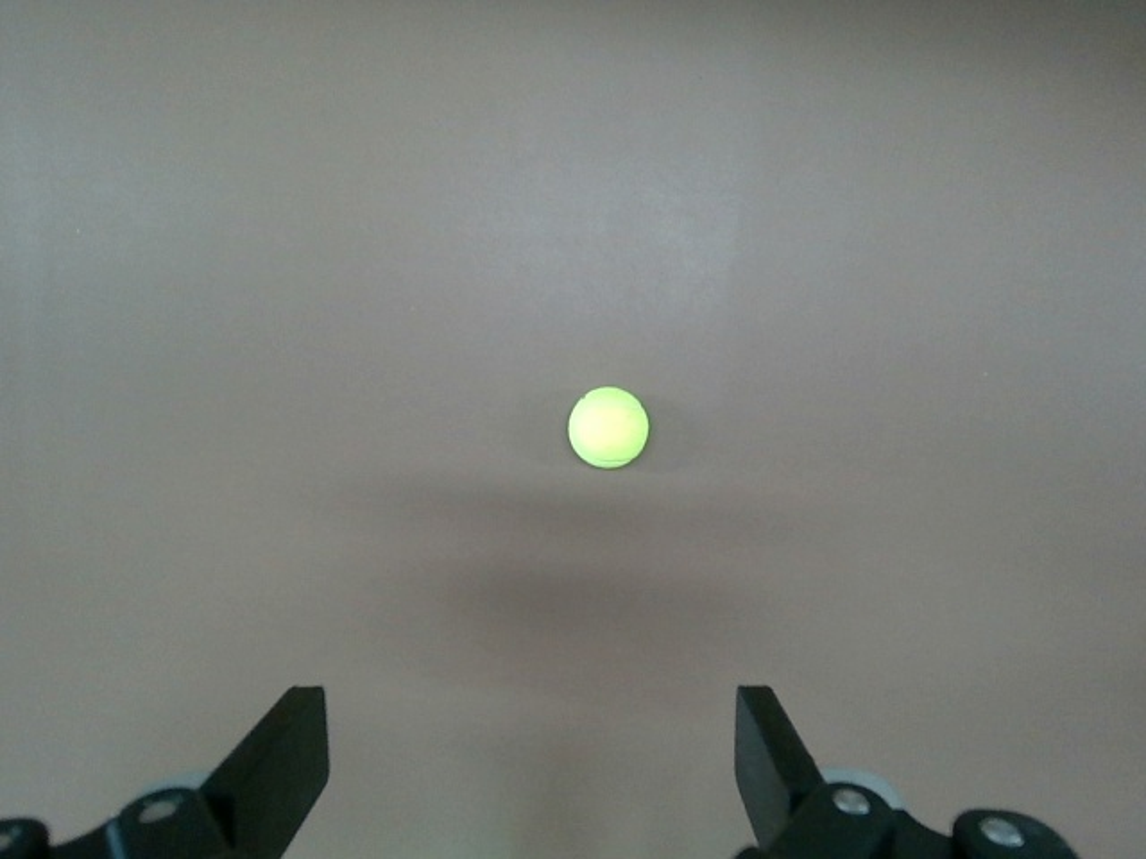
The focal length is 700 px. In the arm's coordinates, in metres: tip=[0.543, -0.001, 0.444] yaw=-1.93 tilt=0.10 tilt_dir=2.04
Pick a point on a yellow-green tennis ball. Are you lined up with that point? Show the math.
Yellow-green tennis ball: pixel (606, 419)
Going straight down, the gripper lands at: (600, 432)
Error right in the image ≈ 0.004 m
Error up in the image ≈ 0.011 m
Image right, in the arm's axes = (cos(yaw), sin(yaw)) = (cos(-1.93), sin(-1.93)) = (-0.352, -0.936)
Image up, in the arm's axes = (-sin(yaw), cos(yaw)) = (0.936, -0.352)
Move = error right * image right + error up * image up = 0.004 * (-0.352, -0.936) + 0.011 * (0.936, -0.352) = (0.009, -0.008) m
Goal = tip + move = (0.543, -0.001) + (0.009, -0.008) = (0.552, -0.009) m
Length of the move = sqrt(0.009^2 + (-0.008)^2) = 0.012 m
Lined up (within 0.02 m)? 0.012 < 0.02, so yes
